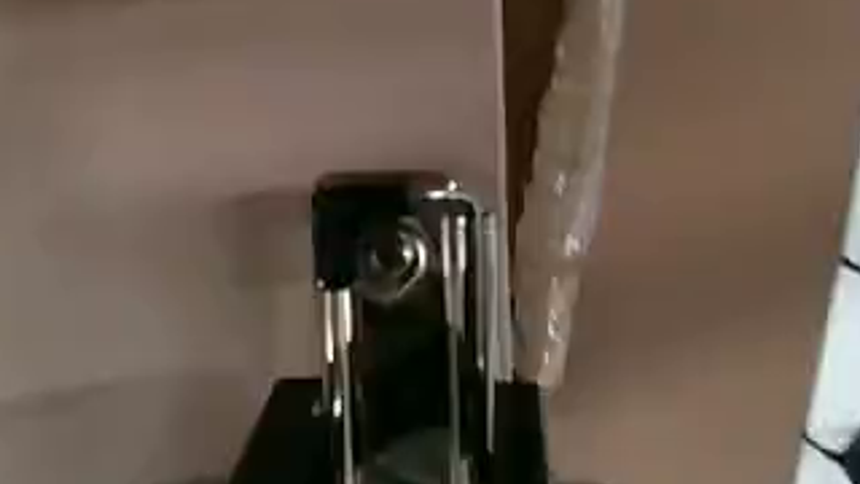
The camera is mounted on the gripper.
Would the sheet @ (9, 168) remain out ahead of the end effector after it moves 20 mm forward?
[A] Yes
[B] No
[B] No
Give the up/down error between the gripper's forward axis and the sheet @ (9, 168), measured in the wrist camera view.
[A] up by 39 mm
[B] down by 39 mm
[A] up by 39 mm
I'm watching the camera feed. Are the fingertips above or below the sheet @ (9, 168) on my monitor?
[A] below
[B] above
[A] below
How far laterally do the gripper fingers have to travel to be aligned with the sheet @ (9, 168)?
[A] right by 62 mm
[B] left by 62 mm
[B] left by 62 mm
